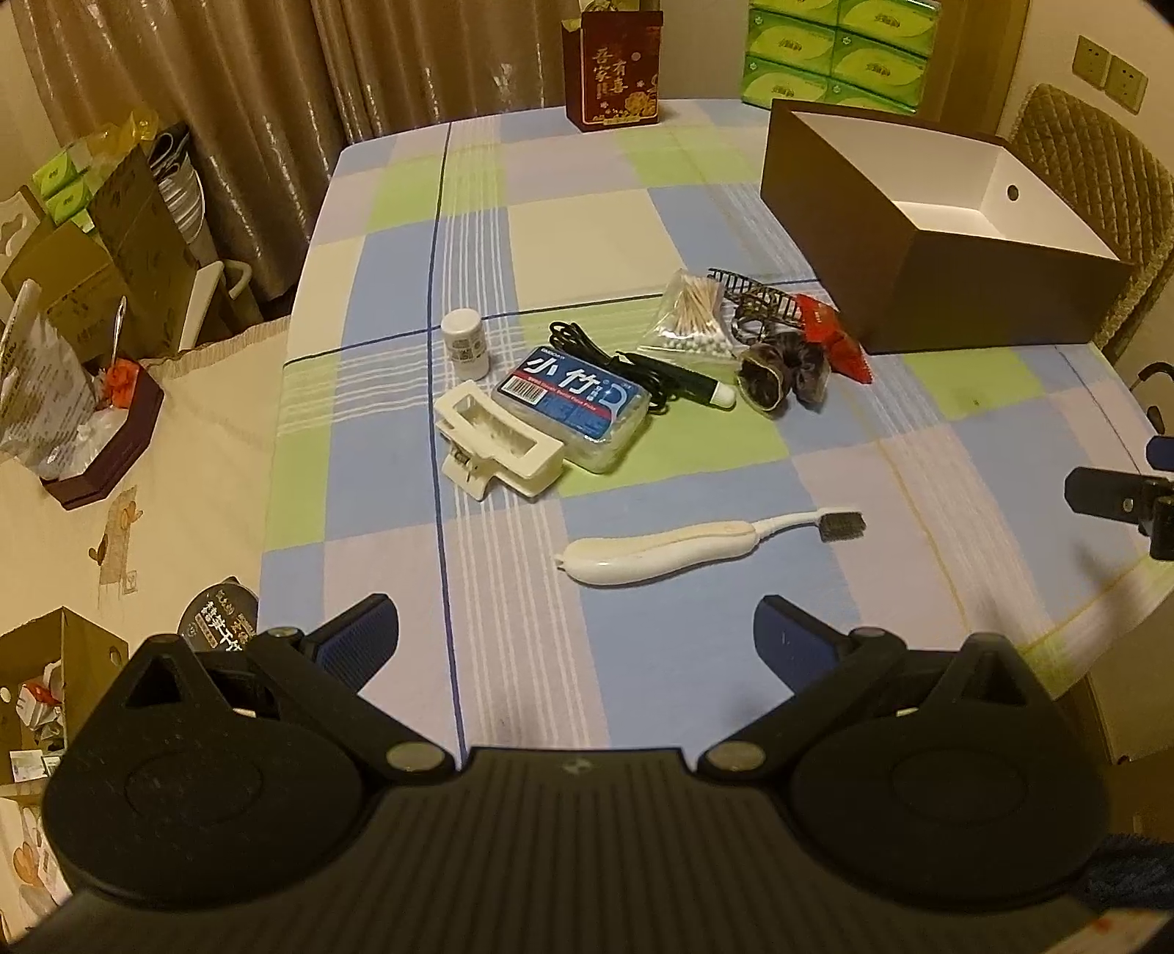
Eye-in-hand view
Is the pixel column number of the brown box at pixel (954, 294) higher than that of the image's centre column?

yes

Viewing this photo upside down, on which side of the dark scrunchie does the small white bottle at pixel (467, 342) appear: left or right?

right

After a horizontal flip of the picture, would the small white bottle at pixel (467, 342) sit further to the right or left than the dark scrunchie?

right

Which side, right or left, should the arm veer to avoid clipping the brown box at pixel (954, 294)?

left

